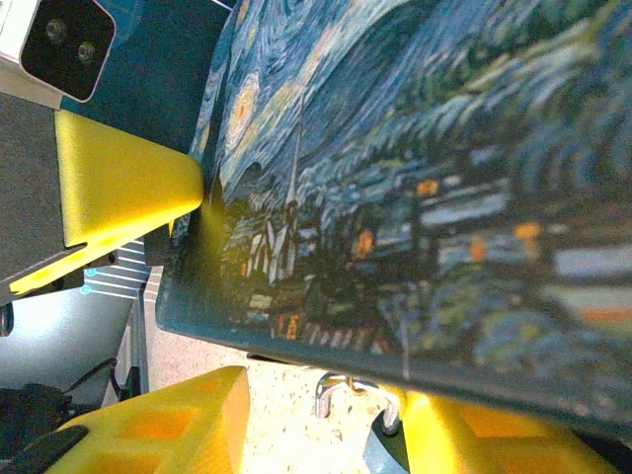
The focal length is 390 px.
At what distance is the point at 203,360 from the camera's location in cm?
31.6

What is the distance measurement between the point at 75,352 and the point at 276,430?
69.3 centimetres

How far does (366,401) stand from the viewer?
0.479ft

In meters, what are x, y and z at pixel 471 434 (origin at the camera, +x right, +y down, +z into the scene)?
(0.024, 0.031, 0.061)

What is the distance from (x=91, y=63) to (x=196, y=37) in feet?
1.72

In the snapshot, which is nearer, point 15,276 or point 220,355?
point 15,276

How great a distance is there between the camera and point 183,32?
0.62 m

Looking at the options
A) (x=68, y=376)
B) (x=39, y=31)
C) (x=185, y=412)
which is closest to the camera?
(x=185, y=412)

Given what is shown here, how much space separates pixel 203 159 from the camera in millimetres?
132

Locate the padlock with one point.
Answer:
(377,445)

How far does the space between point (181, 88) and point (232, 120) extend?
24.09 inches

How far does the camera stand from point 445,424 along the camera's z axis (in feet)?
0.21

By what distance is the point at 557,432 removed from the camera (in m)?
0.06

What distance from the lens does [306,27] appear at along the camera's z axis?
8.3 centimetres

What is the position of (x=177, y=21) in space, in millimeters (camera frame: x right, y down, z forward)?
(-224, -350, 610)

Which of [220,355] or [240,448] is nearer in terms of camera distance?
[240,448]

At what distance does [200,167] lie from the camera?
13.2cm

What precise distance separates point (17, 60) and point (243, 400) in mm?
156
